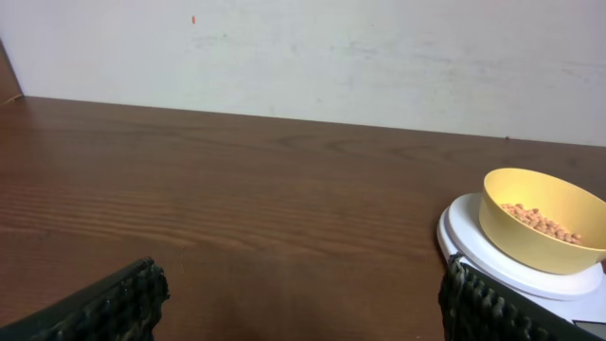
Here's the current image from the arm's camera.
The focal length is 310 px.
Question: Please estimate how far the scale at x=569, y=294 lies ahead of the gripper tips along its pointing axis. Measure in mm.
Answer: Estimated 114 millimetres.

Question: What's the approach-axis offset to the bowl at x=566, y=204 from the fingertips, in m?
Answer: About 0.200 metres, forward only.

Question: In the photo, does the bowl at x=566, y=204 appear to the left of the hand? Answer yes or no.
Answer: no

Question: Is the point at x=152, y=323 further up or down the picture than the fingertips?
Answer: In the picture, the point at x=152, y=323 appears further down.

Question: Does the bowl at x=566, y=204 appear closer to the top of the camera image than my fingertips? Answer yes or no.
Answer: Yes.

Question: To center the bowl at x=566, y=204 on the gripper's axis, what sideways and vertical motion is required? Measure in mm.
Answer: Go 273 millimetres right and 99 millimetres down.

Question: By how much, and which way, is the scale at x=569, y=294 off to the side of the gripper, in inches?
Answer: Maybe 8.8 inches right.

